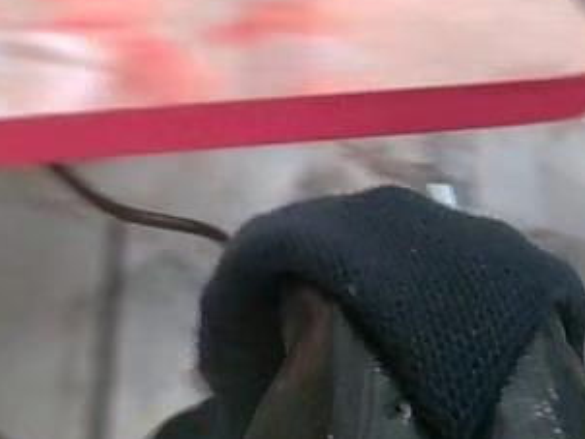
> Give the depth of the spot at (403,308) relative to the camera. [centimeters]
7.2
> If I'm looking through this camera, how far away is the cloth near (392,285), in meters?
0.074
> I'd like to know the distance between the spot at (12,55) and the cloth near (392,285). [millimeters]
275
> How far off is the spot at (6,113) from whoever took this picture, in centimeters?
29.2
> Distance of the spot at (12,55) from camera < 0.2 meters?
no
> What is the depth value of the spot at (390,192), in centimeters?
9.4
